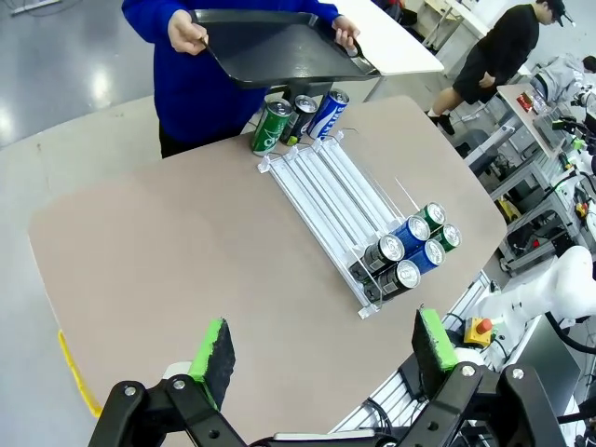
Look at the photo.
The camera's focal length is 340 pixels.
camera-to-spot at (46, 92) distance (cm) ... 149.9
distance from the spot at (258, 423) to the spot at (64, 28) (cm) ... 276.8
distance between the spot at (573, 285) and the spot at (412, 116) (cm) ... 71.9
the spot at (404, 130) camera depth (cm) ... 97.2
